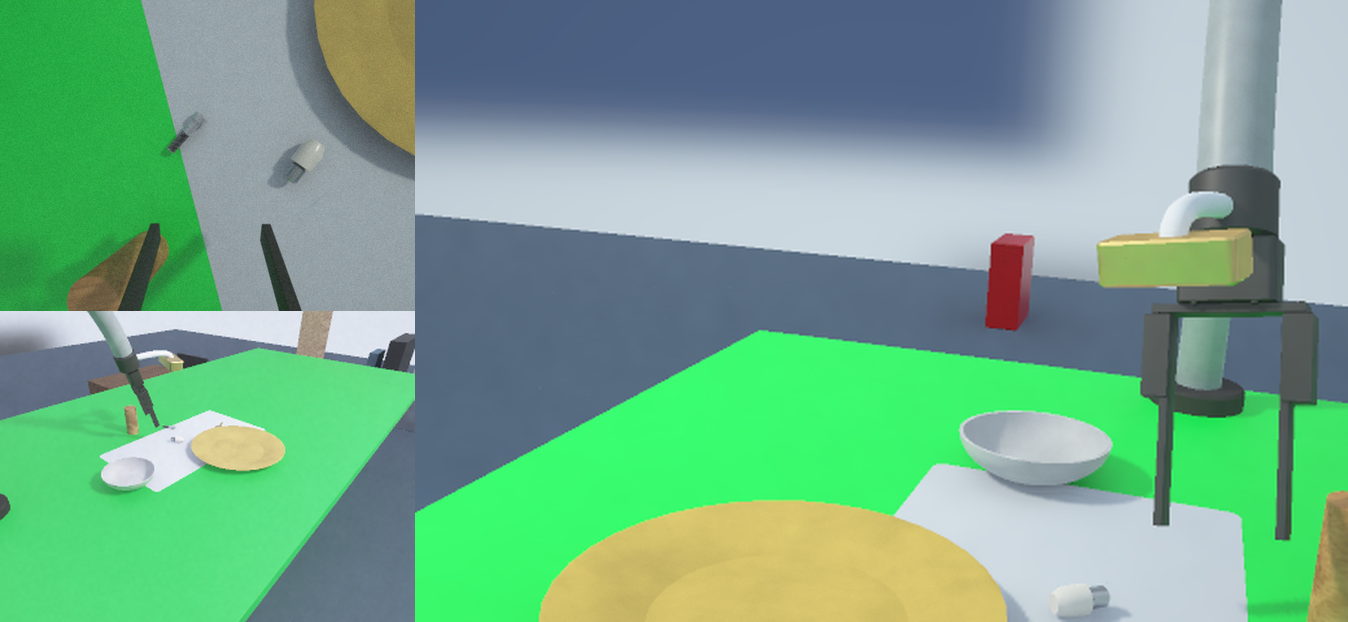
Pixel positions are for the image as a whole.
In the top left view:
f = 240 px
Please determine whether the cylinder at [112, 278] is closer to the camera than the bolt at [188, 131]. Yes
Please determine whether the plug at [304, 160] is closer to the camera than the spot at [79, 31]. Yes
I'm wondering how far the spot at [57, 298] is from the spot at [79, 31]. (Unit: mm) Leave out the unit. 252
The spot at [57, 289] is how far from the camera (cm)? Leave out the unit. 23.4
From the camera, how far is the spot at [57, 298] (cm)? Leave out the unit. 23.5
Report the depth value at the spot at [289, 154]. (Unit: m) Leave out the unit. 0.190
